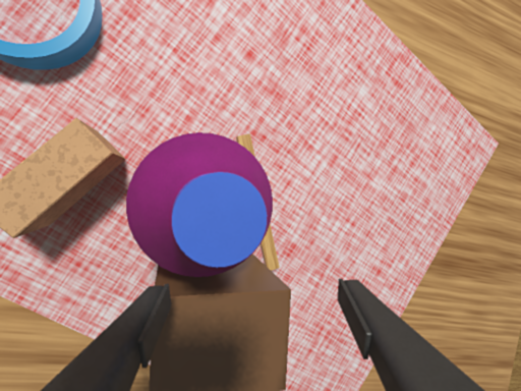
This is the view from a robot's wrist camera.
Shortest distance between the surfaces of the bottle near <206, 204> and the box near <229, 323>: 0.007 m
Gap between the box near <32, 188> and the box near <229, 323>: 0.069 m
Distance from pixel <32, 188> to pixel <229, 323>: 0.141 m
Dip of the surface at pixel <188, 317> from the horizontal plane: 0°
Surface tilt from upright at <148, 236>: 33°
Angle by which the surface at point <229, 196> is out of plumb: 90°
